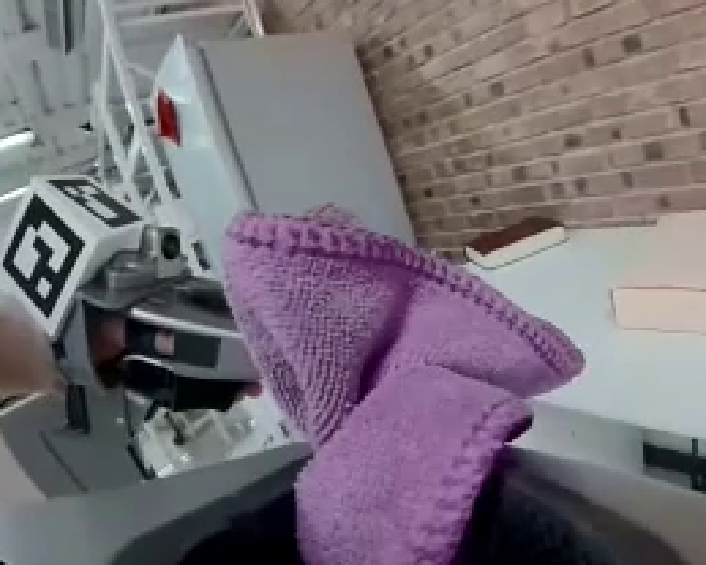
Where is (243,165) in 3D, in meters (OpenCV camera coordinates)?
(-0.300, -0.313, 1.081)

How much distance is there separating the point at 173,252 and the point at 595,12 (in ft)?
3.190

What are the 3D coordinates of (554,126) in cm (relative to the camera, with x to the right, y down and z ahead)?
(50.8, -39.2, 91.6)

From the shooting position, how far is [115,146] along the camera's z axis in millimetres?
2204

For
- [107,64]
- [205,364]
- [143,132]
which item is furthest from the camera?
[107,64]

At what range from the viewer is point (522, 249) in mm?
933

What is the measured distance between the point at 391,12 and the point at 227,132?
0.660 meters

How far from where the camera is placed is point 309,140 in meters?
1.194

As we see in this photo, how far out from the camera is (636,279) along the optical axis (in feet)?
1.670

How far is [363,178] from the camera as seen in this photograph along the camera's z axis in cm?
130.6

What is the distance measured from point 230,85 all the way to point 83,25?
2520mm

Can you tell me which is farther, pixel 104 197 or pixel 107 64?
pixel 107 64

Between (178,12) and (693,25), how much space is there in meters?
1.948

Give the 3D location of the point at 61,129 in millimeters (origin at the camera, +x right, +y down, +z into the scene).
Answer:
(-3299, -1616, 3978)

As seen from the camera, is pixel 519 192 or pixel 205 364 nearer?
pixel 205 364

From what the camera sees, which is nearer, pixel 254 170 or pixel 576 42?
pixel 576 42

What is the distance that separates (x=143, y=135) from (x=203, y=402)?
4.807ft

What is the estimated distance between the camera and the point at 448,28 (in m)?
1.024

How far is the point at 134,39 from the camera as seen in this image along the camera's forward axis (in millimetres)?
1467

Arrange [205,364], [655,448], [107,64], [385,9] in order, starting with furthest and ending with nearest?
[107,64] → [385,9] → [655,448] → [205,364]

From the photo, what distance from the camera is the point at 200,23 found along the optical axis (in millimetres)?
1585

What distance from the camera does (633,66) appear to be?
69.7 centimetres

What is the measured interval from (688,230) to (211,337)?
0.750 m
